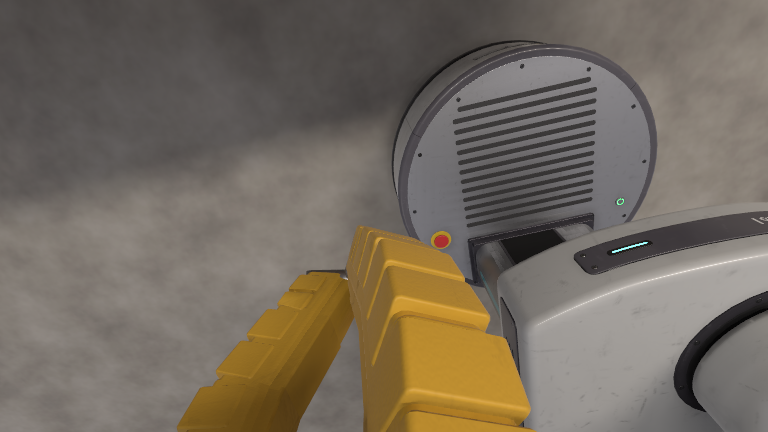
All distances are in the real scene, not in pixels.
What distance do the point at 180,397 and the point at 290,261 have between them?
0.759m

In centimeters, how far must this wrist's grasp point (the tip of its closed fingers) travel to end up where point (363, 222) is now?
98.1

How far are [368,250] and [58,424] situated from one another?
1998mm

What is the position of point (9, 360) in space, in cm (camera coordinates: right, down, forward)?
(-128.1, 49.4, 128.2)

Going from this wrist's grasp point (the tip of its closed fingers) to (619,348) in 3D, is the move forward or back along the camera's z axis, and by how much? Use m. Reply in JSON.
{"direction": "forward", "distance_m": 0.174}

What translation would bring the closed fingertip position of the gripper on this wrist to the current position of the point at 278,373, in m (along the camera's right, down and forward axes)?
(-0.020, 0.018, -0.039)

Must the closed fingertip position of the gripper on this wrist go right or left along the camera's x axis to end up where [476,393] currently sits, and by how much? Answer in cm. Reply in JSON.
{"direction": "right", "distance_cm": 1.9}

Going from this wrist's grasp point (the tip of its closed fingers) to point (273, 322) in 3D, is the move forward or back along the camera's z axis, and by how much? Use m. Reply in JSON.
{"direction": "back", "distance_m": 0.023}

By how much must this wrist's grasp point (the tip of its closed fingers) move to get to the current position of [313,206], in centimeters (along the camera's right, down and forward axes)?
(-19.6, -5.2, 94.7)

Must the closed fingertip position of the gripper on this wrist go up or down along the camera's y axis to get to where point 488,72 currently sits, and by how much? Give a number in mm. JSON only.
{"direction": "up", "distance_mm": 296}

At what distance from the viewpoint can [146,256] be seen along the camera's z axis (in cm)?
113.0

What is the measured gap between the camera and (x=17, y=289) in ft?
3.796

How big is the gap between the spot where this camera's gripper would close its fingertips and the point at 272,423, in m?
0.060

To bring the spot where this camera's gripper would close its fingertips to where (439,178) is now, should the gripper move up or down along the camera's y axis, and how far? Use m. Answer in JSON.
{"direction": "up", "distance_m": 0.104}

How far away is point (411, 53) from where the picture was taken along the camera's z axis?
0.917 meters

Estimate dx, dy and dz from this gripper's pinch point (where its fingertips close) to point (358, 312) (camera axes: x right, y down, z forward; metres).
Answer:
(0.002, 0.000, -0.046)

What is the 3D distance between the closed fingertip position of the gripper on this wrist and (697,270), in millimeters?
282

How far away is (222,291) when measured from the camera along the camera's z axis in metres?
1.202

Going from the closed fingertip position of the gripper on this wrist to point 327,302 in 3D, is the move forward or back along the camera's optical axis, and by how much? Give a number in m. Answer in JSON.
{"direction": "back", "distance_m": 0.018}

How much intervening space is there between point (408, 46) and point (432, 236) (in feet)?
1.521
